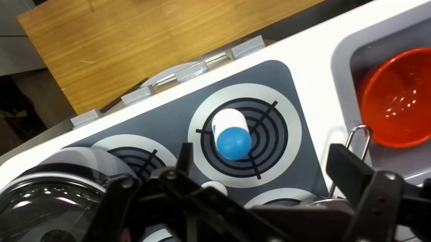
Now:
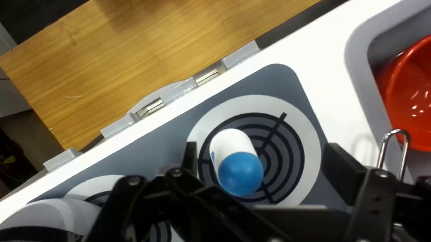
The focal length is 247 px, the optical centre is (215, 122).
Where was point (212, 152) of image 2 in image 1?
[213, 125]
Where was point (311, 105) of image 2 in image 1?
[299, 97]
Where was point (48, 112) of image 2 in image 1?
[62, 73]
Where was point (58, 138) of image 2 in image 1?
[69, 99]
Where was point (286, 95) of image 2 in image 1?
[279, 87]
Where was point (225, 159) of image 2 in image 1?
[223, 131]
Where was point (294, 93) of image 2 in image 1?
[286, 86]
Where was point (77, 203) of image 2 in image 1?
[101, 153]
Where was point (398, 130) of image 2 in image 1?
[364, 125]
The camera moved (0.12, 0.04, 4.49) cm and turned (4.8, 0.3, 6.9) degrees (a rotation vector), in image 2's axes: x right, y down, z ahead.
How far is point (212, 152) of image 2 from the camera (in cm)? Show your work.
In image 1: (213, 125)
Lens distortion: small
With the camera's turn undone = (213, 125) rotated by (-4.8, -0.3, -6.9) degrees = (213, 146)
Parallax in y = 146 - 152 = -6 px, too small to triangulate
Depth by eye: about 18.7 cm
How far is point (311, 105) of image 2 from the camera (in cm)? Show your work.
In image 1: (299, 97)
Lens distortion: small
With the camera's turn undone = (299, 97) rotated by (-4.8, -0.3, -6.9) degrees = (295, 108)
Parallax in x = 295 - 311 = -16 px
Pixels from centre = 295 - 215 = 80 px
Depth = (focal length * move right - pixels from centre * move ahead) / parallax = (247 * 0.12 - 80 * 4.49) / (-16) = (29.64 - 359.2) / (-16) = -329.56 / (-16) = 20.6 cm
